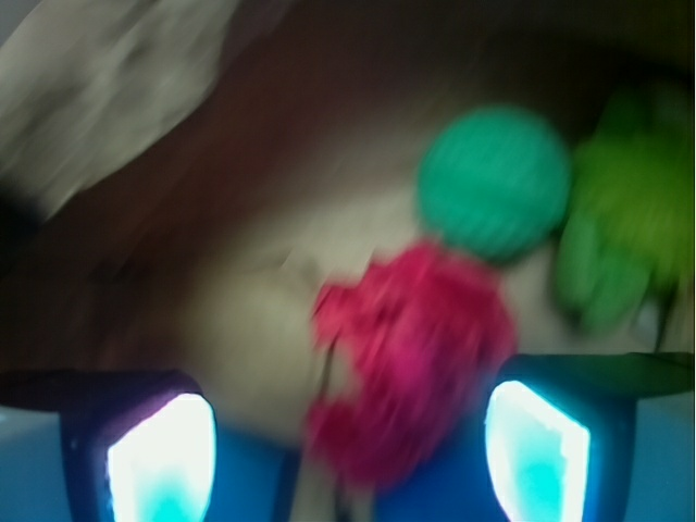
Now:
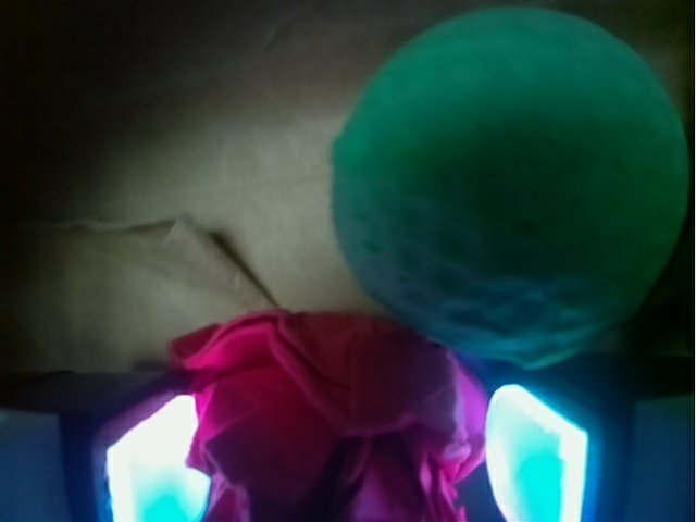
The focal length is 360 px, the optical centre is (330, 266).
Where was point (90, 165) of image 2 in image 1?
[229, 240]
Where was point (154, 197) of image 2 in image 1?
[263, 253]
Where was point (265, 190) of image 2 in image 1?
[317, 246]
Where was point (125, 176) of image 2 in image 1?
[247, 244]
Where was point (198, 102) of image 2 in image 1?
[283, 208]
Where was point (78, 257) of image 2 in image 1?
[221, 286]
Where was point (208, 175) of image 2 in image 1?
[289, 241]
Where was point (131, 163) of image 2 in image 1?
[250, 238]
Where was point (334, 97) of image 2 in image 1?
[346, 202]
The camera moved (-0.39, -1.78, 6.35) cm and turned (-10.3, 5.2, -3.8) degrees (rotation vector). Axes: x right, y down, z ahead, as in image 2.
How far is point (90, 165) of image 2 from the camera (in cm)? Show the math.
In image 1: (229, 240)
Lens distortion: too large to triangulate
Depth ≈ 6.5 cm
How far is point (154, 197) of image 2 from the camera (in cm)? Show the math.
In image 1: (263, 253)
Lens distortion: small
With the camera's turn undone = (263, 253) rotated by (10.3, -5.2, 3.8) degrees = (230, 180)
Shift in x = 230 - 154 = 76 px
Pixels from centre = 230 - 330 = -100 px
Depth = (focal length · move right - pixels from centre · move ahead) / shift = (360 · (-0.39) - (-100) · 6.35) / 76 = (-140.4 - (-635)) / 76 = 494.6 / 76 = 6.5 cm
